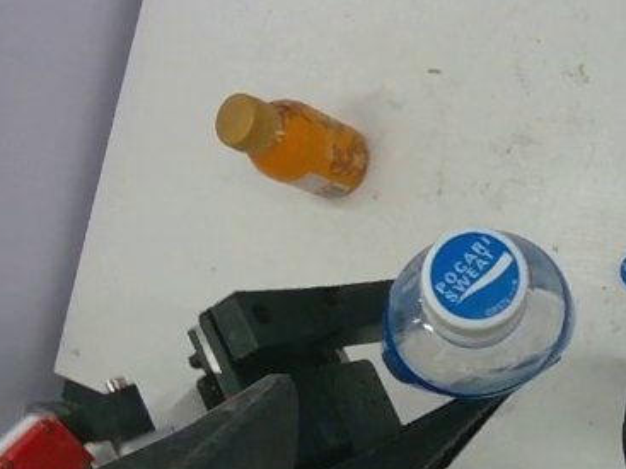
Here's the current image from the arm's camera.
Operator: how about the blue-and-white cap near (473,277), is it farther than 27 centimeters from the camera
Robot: No.
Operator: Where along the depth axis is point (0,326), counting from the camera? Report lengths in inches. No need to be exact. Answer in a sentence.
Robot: Measured from the camera, point (0,326) is 33 inches away.
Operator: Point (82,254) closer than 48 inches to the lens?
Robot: Yes.
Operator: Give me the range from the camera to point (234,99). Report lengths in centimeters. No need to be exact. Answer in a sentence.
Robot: Point (234,99) appears at a camera distance of 56 centimeters.
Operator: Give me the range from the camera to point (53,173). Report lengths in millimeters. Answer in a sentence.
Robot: The depth of point (53,173) is 850 millimeters.
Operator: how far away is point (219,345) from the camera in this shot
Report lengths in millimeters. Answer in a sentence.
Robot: Along the camera's viewing axis, point (219,345) is 261 millimeters out.
